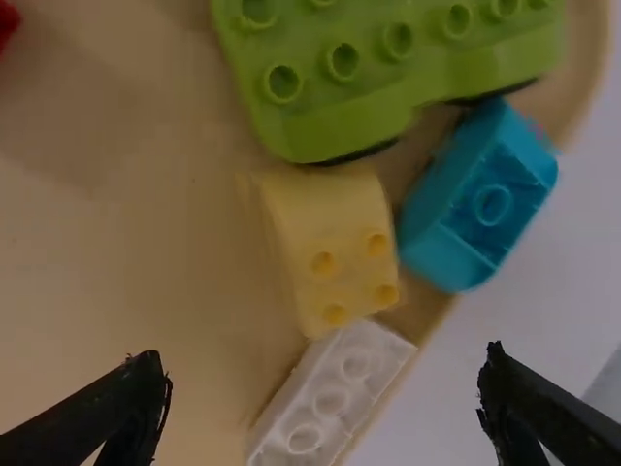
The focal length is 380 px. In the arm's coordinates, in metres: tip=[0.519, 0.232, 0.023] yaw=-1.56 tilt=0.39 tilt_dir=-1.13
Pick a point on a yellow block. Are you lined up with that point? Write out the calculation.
Yellow block: pixel (341, 256)
Going straight down, the gripper lands at: (297, 335)
Gap right in the picture ~ 0.011 m
Gap up in the picture ~ 0.025 m
Picture right, in the arm's axes = (cos(yaw), sin(yaw)) = (cos(-1.56), sin(-1.56)) = (0.011, -1.000)
Picture up, in the arm's axes = (-sin(yaw), cos(yaw)) = (1.000, 0.011)
Move = gap right * picture right + gap up * picture up = 0.011 * (0.011, -1.000) + 0.025 * (1.000, 0.011) = (0.025, -0.011) m
Goal = tip + move = (0.519, 0.232) + (0.025, -0.011) = (0.544, 0.221) m
Distance to move = sqrt(0.025**2 + (-0.011)**2) = 0.027 m
Lined up (within 0.02 m)? 0.027 >= 0.02, so no
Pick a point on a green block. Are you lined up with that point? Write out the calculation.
Green block: pixel (330, 78)
Going straight down, the gripper lands at: (297, 335)
Gap right in the picture ~ 0.008 m
Gap up in the picture ~ 0.071 m
Picture right, in the arm's axes = (cos(yaw), sin(yaw)) = (cos(-1.56), sin(-1.56)) = (0.011, -1.000)
Picture up, in the arm's axes = (-sin(yaw), cos(yaw)) = (1.000, 0.011)
Move = gap right * picture right + gap up * picture up = 0.008 * (0.011, -1.000) + 0.071 * (1.000, 0.011) = (0.071, -0.007) m
Goal = tip + move = (0.519, 0.232) + (0.071, -0.007) = (0.590, 0.225) m
Distance to move = sqrt(0.071**2 + (-0.007)**2) = 0.071 m
Lined up (within 0.02 m)? 0.071 >= 0.02, so no
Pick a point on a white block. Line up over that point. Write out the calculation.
White block: pixel (334, 394)
Going straight down, the gripper lands at: (297, 335)
Gap right in the picture ~ 0.015 m
Gap up in the picture ~ -0.029 m
Picture right, in the arm's axes = (cos(yaw), sin(yaw)) = (cos(-1.56), sin(-1.56)) = (0.011, -1.000)
Picture up, in the arm's axes = (-sin(yaw), cos(yaw)) = (1.000, 0.011)
Move = gap right * picture right + gap up * picture up = 0.015 * (0.011, -1.000) + (-0.029) * (1.000, 0.011) = (-0.029, -0.015) m
Goal = tip + move = (0.519, 0.232) + (-0.029, -0.015) = (0.490, 0.217) m
Distance to move = sqrt((-0.029)**2 + (-0.015)**2) = 0.033 m
Already lined up (within 0.02 m)? 0.033 >= 0.02, so no
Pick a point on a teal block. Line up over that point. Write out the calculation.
Teal block: pixel (479, 194)
Going straight down, the gripper lands at: (297, 335)
Gap right in the picture ~ 0.056 m
Gap up in the picture ~ 0.039 m
Picture right, in the arm's axes = (cos(yaw), sin(yaw)) = (cos(-1.56), sin(-1.56)) = (0.011, -1.000)
Picture up, in the arm's axes = (-sin(yaw), cos(yaw)) = (1.000, 0.011)
Move = gap right * picture right + gap up * picture up = 0.056 * (0.011, -1.000) + 0.039 * (1.000, 0.011) = (0.040, -0.056) m
Goal = tip + move = (0.519, 0.232) + (0.040, -0.056) = (0.559, 0.176) m
Distance to move = sqrt(0.040**2 + (-0.056)**2) = 0.069 m
Already lined up (within 0.02 m)? 0.069 >= 0.02, so no
